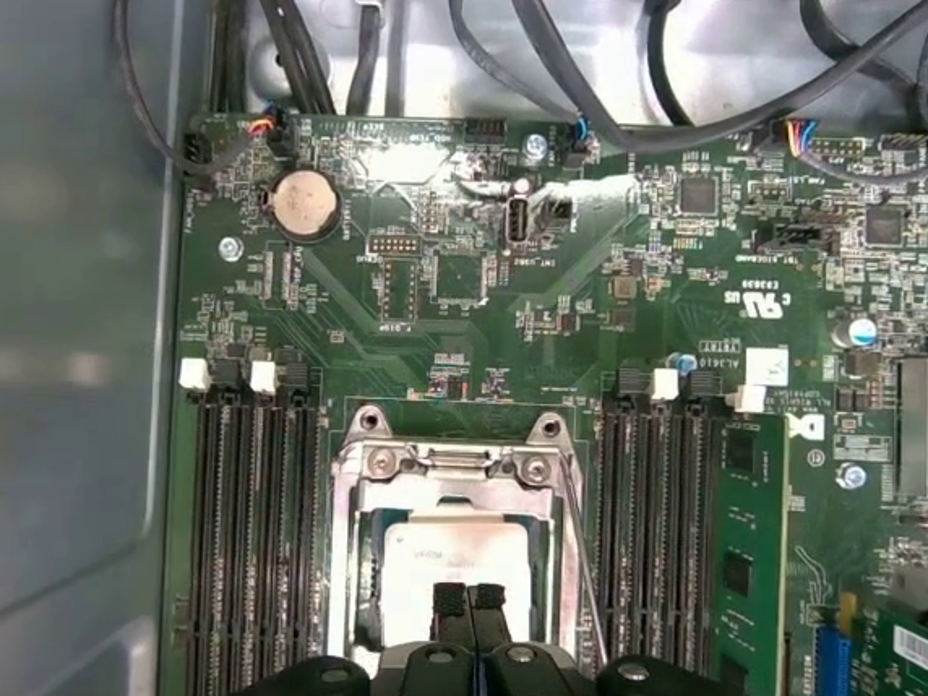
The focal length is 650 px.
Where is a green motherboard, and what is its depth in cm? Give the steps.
Pixel: (716, 307)
Edge pixels: (174, 419), (897, 419)
Size in the image = 897 - 174 = 723 px
True size ~ 22.4 cm
Depth = focal length * true size / size in the image = 650 * 22.4 / 723 = 20.1 cm
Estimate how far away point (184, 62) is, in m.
0.203
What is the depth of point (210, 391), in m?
0.192
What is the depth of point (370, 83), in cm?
21.9
